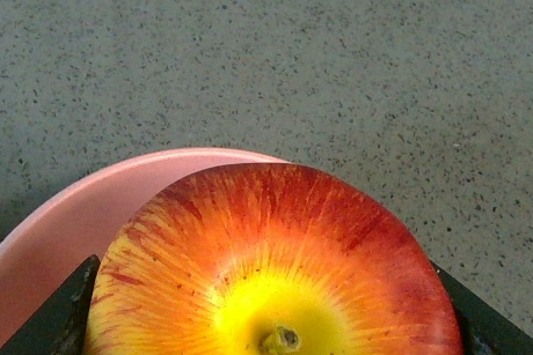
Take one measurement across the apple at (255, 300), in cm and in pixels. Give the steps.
True size: about 5.8 cm
Edge pixels: (93, 300), (448, 300)
Size in pixels = 448 - 93 = 355 px
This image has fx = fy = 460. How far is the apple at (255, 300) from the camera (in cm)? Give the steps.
Depth = focal length * true size / size in pixels = 460 * 5.8 / 355 = 7.5 cm
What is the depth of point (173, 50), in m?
0.244
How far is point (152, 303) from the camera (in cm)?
7.2
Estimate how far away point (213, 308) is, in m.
0.072
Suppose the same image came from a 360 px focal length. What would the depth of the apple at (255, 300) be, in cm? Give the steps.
Depth = focal length * true size / size in pixels = 360 * 5.8 / 355 = 5.9 cm
